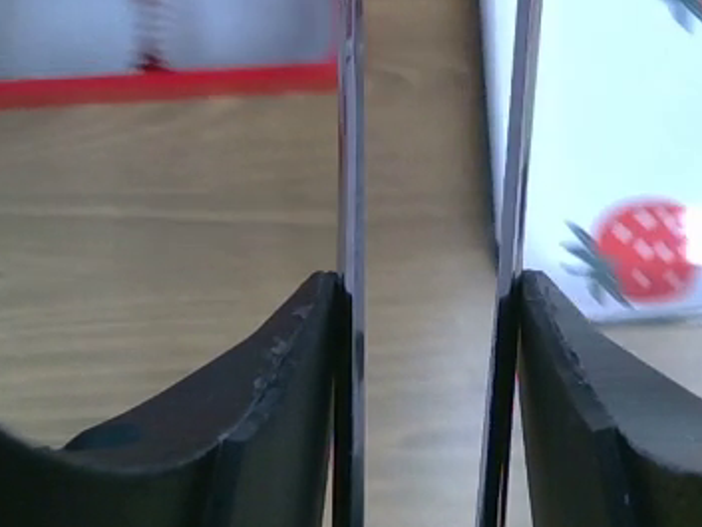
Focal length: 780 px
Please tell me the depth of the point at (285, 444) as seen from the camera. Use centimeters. roughly 9.2 cm
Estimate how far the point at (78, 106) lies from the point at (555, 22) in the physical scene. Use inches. roughly 8.5 in
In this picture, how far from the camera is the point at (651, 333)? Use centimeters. roughly 34.4 cm
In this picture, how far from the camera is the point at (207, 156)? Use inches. roughly 14.0 in
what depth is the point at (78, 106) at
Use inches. roughly 14.0 in
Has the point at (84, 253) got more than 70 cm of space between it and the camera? nope
